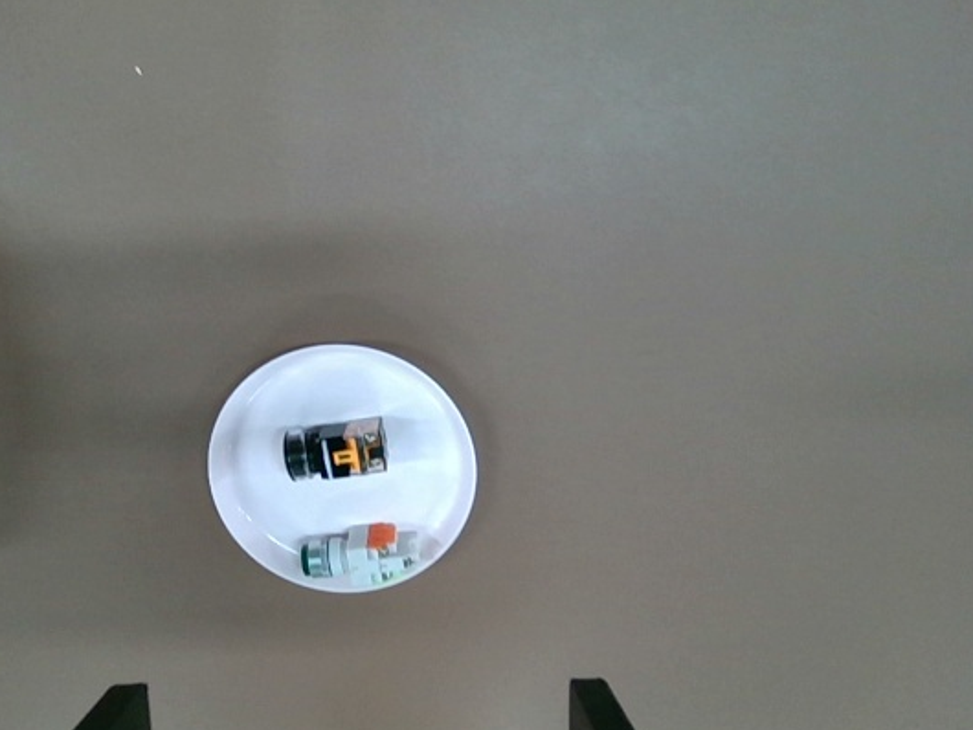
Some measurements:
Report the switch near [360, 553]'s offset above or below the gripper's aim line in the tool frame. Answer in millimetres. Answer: down by 59
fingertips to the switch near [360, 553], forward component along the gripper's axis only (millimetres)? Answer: 322
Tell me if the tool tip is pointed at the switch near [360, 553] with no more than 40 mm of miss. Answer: No.
